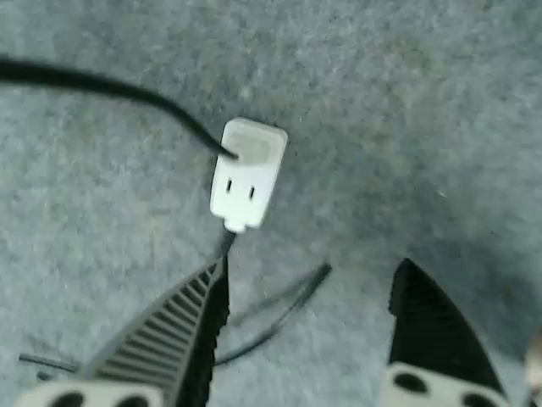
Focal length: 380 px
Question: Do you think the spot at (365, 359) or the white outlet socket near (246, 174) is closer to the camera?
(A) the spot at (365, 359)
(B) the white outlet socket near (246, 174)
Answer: B

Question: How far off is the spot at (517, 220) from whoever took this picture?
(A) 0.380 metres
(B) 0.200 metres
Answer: B

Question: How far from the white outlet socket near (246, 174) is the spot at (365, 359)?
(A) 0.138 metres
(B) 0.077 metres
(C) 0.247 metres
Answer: A

